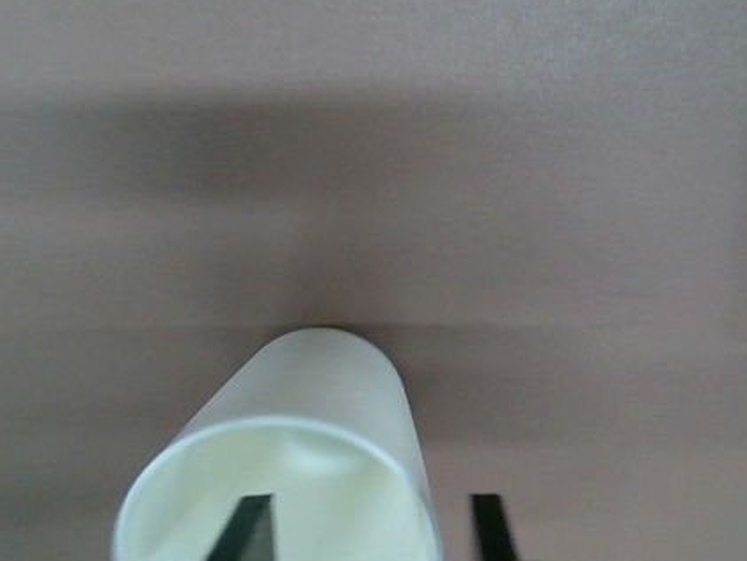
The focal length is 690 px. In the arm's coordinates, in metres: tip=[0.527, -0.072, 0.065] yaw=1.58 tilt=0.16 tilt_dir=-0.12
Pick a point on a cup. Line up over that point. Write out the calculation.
Cup: pixel (359, 528)
Spot straight below the gripper: (385, 396)
Offset right in the image ≈ -0.007 m
Offset up in the image ≈ -0.027 m
Image right, in the arm's axes = (cos(yaw), sin(yaw)) = (cos(1.58), sin(1.58)) = (-0.009, 1.000)
Image up, in the arm's axes = (-sin(yaw), cos(yaw)) = (-1.000, -0.009)
Move = offset right * image right + offset up * image up = -0.007 * (-0.009, 1.000) + (-0.027) * (-1.000, -0.009) = (0.027, -0.007) m
New position = tip + move = (0.527, -0.072) + (0.027, -0.007) = (0.554, -0.079) m
Distance to move = sqrt(0.027^2 + (-0.007)^2) = 0.028 m
Already lined up (within 0.02 m)? 0.028 >= 0.02, so no
